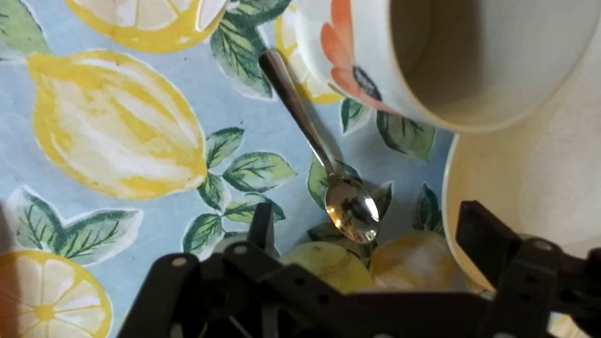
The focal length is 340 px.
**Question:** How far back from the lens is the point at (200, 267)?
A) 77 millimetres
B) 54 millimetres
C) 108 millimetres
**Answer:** C

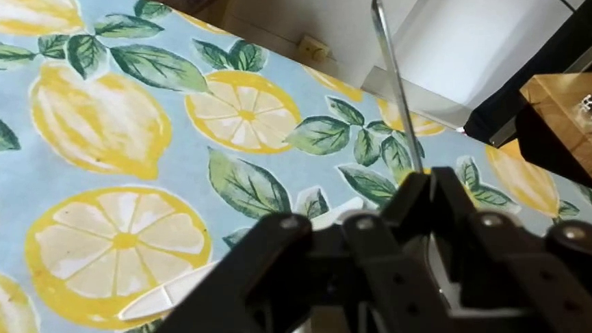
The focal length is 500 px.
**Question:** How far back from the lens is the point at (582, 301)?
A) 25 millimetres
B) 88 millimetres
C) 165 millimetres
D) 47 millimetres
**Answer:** B

